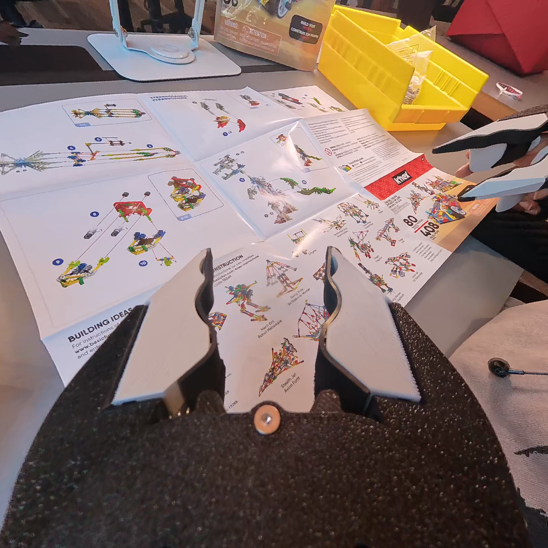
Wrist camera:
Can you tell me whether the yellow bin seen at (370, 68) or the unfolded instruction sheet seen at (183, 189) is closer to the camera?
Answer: The unfolded instruction sheet
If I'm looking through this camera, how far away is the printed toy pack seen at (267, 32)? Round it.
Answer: About 0.47 m
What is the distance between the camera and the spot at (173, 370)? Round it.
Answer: About 0.07 m
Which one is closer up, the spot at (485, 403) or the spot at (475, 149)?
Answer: The spot at (485, 403)
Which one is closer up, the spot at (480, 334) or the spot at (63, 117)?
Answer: The spot at (480, 334)
